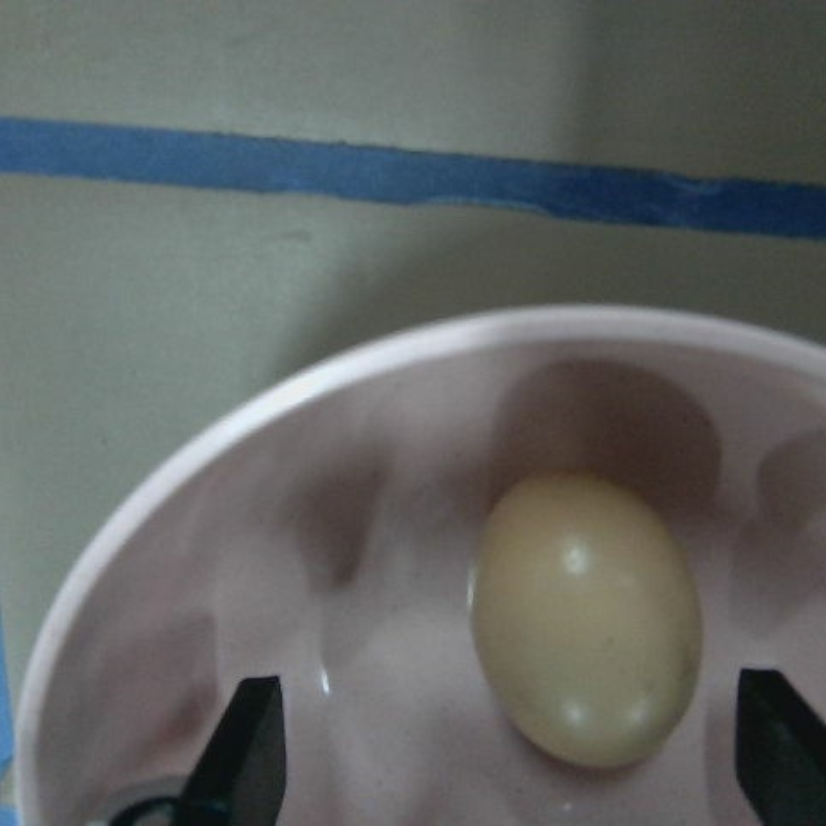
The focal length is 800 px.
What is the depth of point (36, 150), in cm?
14.7
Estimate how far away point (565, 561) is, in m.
0.139
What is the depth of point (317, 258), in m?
0.153
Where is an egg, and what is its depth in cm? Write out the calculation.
Position in the image: (585, 620)
Edges: (585, 475), (585, 768)
Size in the image = 768 - 475 = 293 px
Actual size ≈ 5.4 cm
Depth = focal length * actual size / size in the image = 800 * 5.4 / 293 = 14.7 cm
